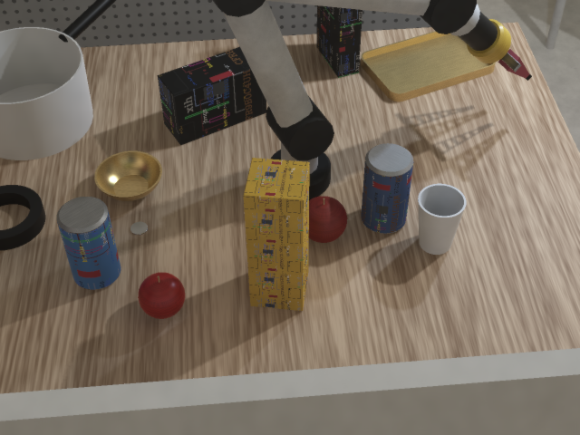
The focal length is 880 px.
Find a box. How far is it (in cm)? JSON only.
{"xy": [209, 96], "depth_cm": 137.2}
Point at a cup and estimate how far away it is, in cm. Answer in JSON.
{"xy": [436, 227], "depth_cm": 119.2}
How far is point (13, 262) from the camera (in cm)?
123.9
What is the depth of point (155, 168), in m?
1.340
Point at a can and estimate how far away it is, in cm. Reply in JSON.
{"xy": [386, 188], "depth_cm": 120.0}
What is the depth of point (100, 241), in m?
1.140
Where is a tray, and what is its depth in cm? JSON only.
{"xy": [422, 65], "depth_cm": 154.3}
